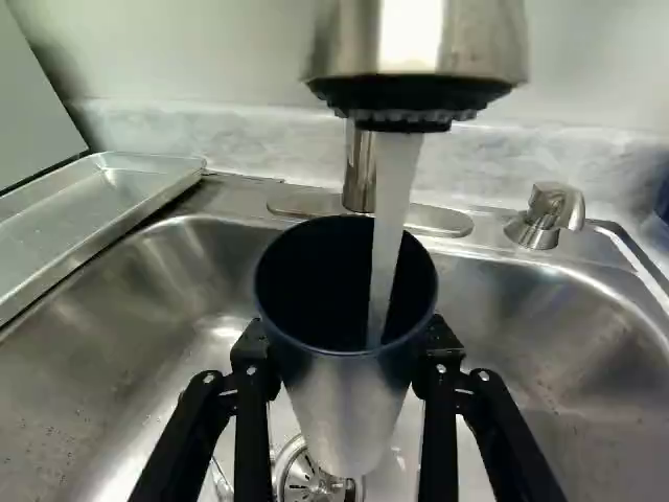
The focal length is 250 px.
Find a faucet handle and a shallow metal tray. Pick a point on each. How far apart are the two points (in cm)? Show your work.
Faucet handle: at (546, 214), depth ≈ 24.9 cm
Shallow metal tray: at (89, 212), depth ≈ 32.7 cm
Offset in the image plane ≈ 54.4 cm
Depth offset = 32.7 - 24.9 = 7.8 cm
Straight-line distance = √(offset in the image plane² + depth offset²) = √(54.4² + 7.8²) = 55.0 cm
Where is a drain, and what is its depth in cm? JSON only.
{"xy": [304, 476], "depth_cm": 30.6}
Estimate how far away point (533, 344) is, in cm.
29.1
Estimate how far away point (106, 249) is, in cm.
26.5
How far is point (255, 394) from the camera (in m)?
0.111
